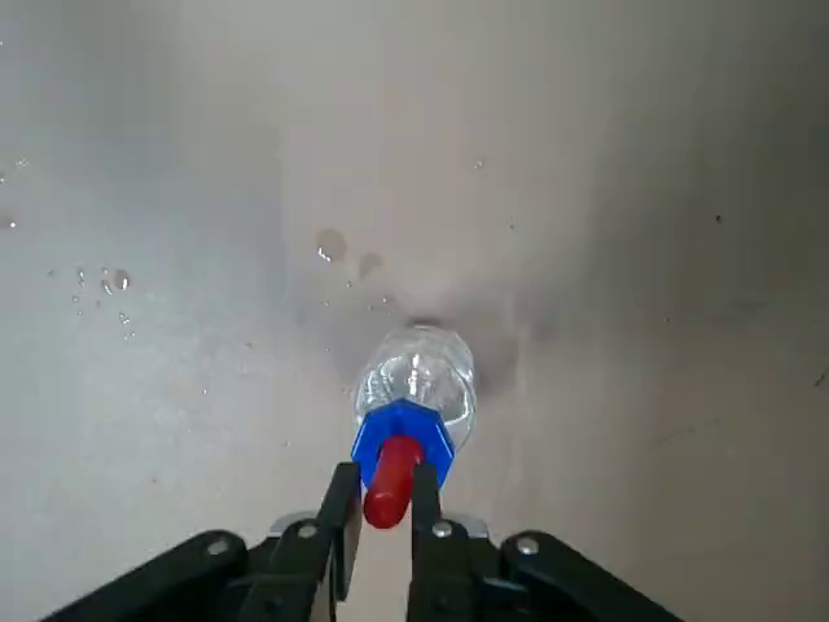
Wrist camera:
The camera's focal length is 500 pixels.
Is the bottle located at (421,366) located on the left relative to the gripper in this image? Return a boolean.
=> false
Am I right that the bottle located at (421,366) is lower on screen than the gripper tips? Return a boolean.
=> false
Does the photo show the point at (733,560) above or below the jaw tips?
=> below
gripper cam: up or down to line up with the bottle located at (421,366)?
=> up
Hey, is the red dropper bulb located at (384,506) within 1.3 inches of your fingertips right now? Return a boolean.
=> true
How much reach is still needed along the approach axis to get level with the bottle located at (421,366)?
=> about 2.8 inches
